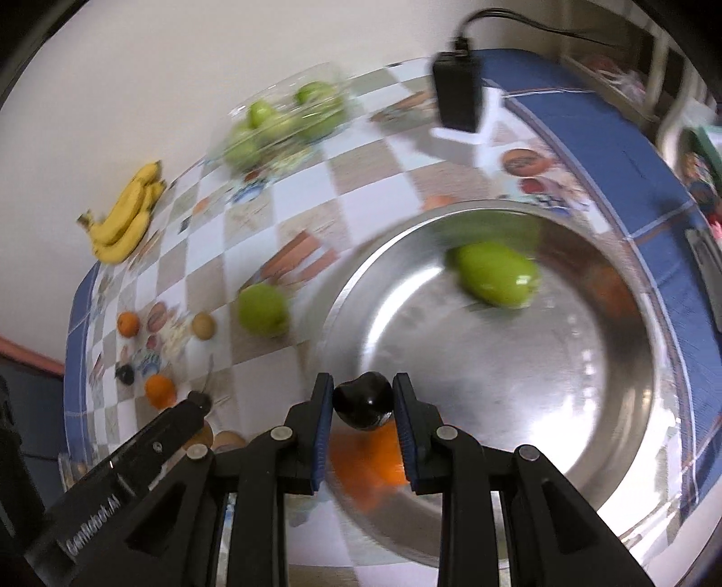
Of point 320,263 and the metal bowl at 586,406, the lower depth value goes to the metal bowl at 586,406.
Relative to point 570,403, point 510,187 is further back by 58 millimetres.
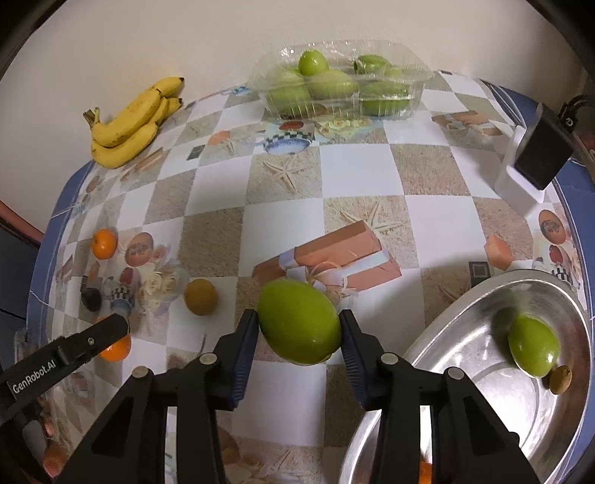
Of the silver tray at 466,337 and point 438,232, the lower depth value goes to the silver tray at 466,337.
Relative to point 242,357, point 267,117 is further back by 168 millimetres.
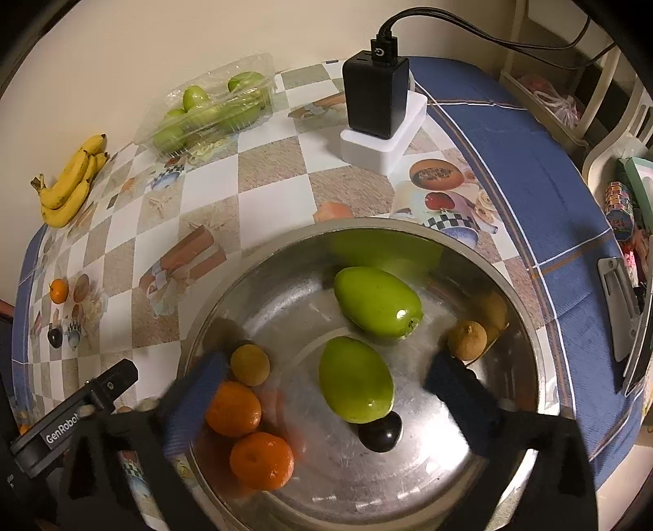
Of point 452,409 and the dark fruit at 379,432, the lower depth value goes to point 452,409.
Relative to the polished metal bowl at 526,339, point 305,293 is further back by 58 millimetres.
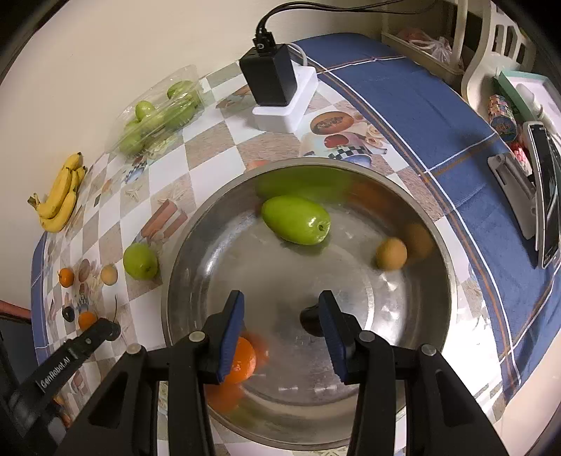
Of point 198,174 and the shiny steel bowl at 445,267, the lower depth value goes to the shiny steel bowl at 445,267.
